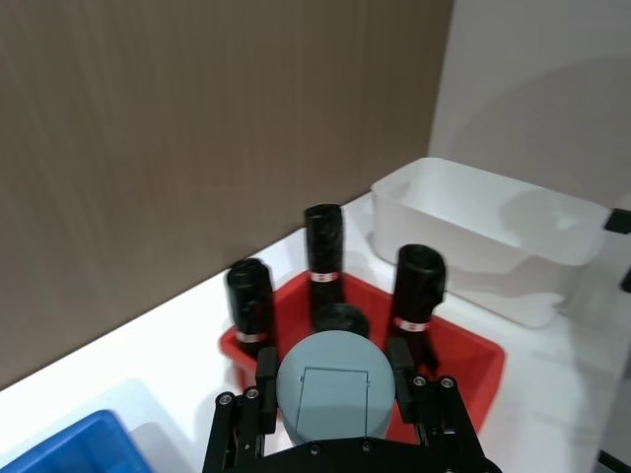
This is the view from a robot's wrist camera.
what's the gap in depth from point (1, 86) to point (418, 181)
Options: 0.216 m | 0.371 m
0.371 m
what's the gap in depth from point (309, 460) to point (423, 37)
Options: 1.123 m | 0.625 m
0.625 m
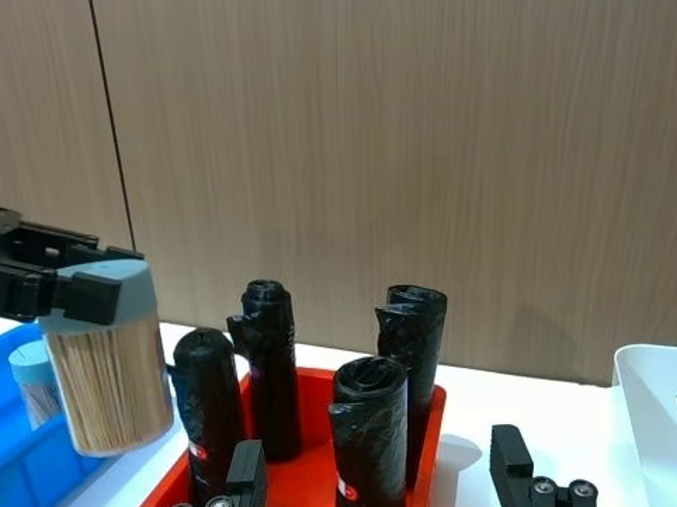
what's the gap in depth from point (100, 288) to point (386, 11)
Options: 0.310 m | 0.915 m | 0.533 m
0.310 m
